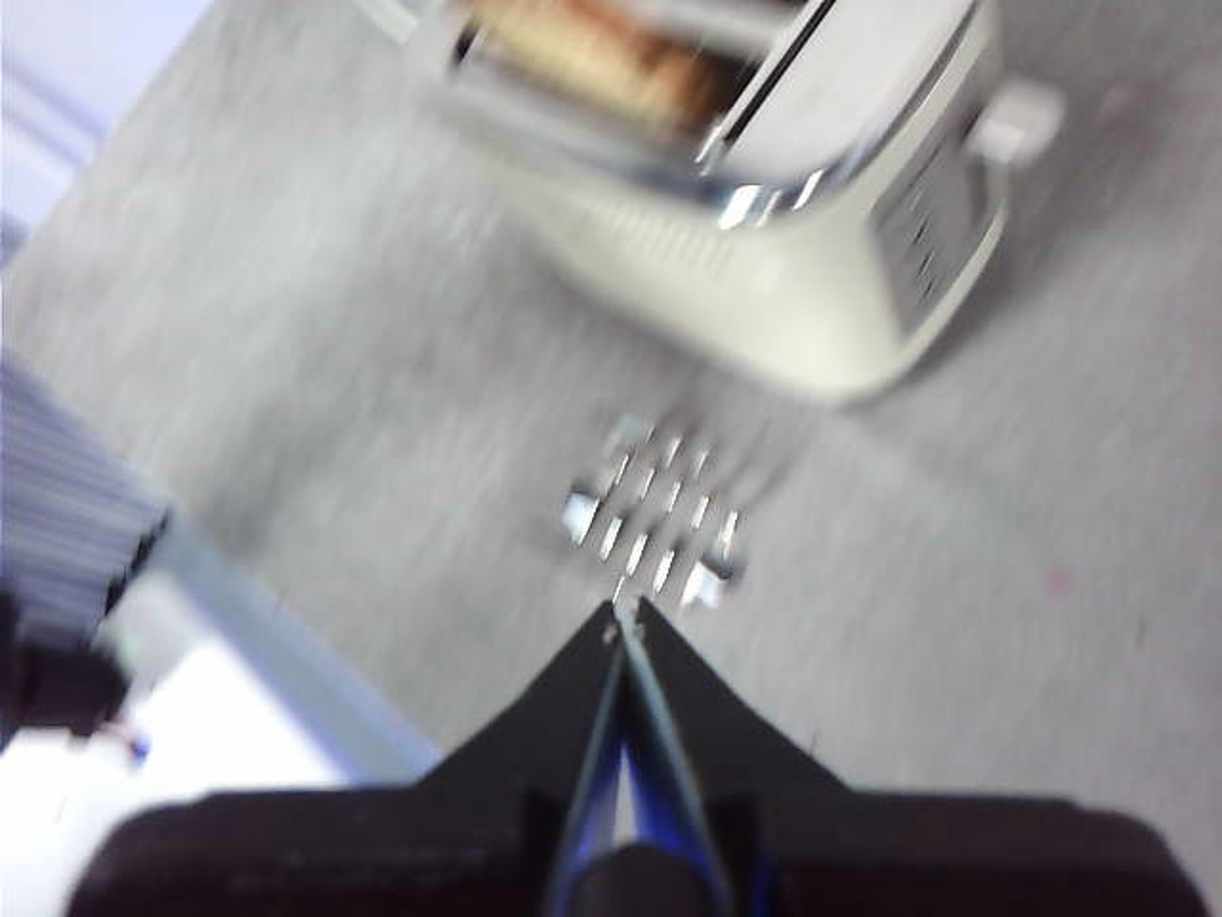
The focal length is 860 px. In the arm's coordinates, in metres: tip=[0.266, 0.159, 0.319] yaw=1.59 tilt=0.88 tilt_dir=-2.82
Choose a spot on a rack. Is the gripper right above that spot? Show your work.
Rack: pixel (653, 511)
Going straight down, the gripper lands at: (857, 813)
Offset right in the picture ≈ -0.091 m
Offset up in the picture ≈ 0.153 m
Picture right, in the arm's axes = (cos(yaw), sin(yaw)) = (cos(1.59), sin(1.59)) = (-0.019, 1.000)
Picture up, in the arm's axes = (-sin(yaw), cos(yaw)) = (-1.000, -0.019)
Move = offset right × picture right + offset up × picture up = -0.091 × (-0.019, 1.000) + 0.153 × (-1.000, -0.019) = (-0.151, -0.094) m
Goal = tip + move = (0.266, 0.159) + (-0.151, -0.094) = (0.115, 0.065) m
Distance to move = √((-0.151)² + (-0.094)²) = 0.178 m
Lined up (within 0.02 m)? 0.178 ≥ 0.02, so no
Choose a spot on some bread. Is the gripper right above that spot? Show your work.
Bread: pixel (575, 48)
Going straight down, the gripper lands at: (857, 813)
Offset right in the picture ≈ -0.056 m
Offset up in the picture ≈ 0.257 m
Picture right, in the arm's axes = (cos(yaw), sin(yaw)) = (cos(1.59), sin(1.59)) = (-0.019, 1.000)
Picture up, in the arm's axes = (-sin(yaw), cos(yaw)) = (-1.000, -0.019)
Move = offset right × picture right + offset up × picture up = -0.056 × (-0.019, 1.000) + 0.257 × (-1.000, -0.019) = (-0.256, -0.061) m
Goal = tip + move = (0.266, 0.159) + (-0.256, -0.061) = (0.010, 0.098) m
Distance to move = √((-0.256)² + (-0.061)²) = 0.263 m
Lined up (within 0.02 m)? 0.263 ≥ 0.02, so no
